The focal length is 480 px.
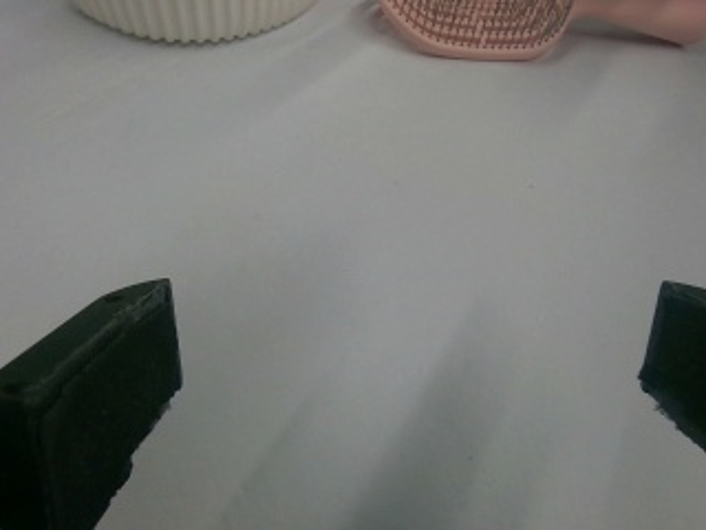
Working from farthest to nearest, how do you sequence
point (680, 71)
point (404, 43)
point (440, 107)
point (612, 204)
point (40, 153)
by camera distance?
point (680, 71), point (404, 43), point (440, 107), point (612, 204), point (40, 153)

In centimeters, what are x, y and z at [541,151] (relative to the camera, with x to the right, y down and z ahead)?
(9.2, -5.6, 23.0)

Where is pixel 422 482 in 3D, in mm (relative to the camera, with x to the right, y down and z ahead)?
(20, 61, 133)

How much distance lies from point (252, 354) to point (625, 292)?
14.3 cm

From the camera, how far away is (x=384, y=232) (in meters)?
0.186

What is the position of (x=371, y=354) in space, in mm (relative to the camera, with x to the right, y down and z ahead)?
(6, 29, 155)

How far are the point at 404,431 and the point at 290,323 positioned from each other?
0.050 metres

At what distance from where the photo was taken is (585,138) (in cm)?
24.2

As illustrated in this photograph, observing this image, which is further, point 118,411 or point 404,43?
point 404,43

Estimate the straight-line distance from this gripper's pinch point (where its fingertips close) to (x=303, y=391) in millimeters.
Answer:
52

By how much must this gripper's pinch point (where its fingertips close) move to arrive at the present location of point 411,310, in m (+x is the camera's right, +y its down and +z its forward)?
(0.007, 0.008, 0.054)

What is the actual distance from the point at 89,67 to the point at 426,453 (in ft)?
0.729

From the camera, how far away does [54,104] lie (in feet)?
0.678

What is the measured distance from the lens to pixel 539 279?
7.16 inches

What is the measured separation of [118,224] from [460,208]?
13.2 centimetres

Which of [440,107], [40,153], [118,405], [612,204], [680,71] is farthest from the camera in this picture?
[680,71]

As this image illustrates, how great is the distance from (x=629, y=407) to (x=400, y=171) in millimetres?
125

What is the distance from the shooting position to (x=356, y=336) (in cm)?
15.8

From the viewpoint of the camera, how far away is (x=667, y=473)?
14.2 cm

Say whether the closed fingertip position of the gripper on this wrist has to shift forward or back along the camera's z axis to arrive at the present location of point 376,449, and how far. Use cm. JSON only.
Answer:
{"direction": "forward", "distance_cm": 2.4}

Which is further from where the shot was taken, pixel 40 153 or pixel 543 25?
pixel 543 25

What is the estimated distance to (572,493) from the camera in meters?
0.136

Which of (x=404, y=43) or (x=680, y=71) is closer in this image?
(x=404, y=43)

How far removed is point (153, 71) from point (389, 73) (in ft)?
0.383

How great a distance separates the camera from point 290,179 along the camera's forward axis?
197mm

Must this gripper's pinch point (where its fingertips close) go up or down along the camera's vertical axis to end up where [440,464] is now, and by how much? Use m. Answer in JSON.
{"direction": "down", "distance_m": 0.050}

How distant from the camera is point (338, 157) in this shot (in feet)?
0.684
